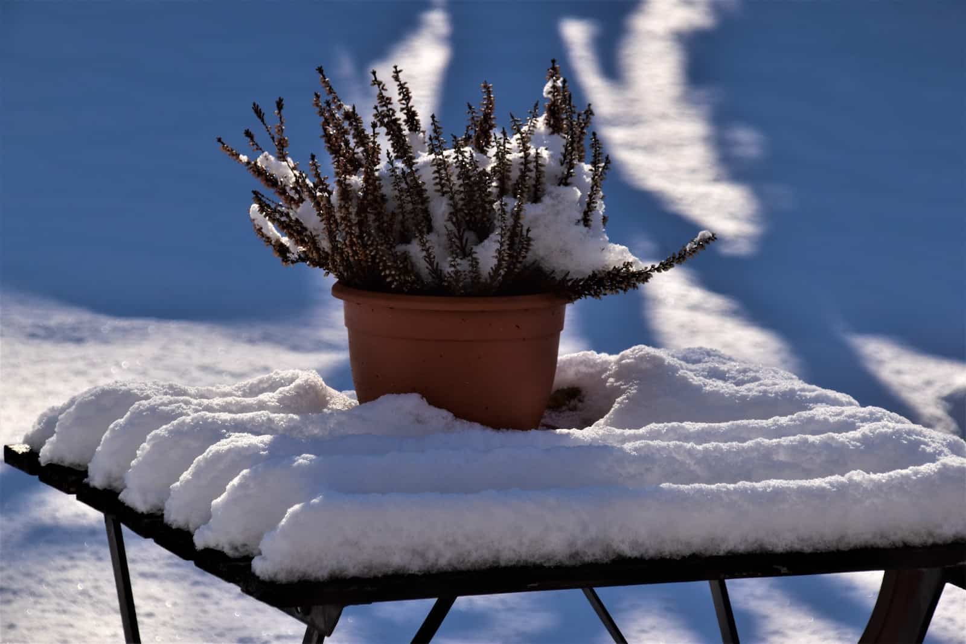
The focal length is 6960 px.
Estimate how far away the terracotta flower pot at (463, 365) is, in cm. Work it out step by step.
Opposite edges: (331, 293), (566, 308)
Actual size ≈ 19.1 cm
Size in the image = √((566 − 331)² + (308 − 293)²) = 235 px
Depth = focal length × actual size ÷ size in the image = 6960 × 19.1 ÷ 235 = 565.7 cm
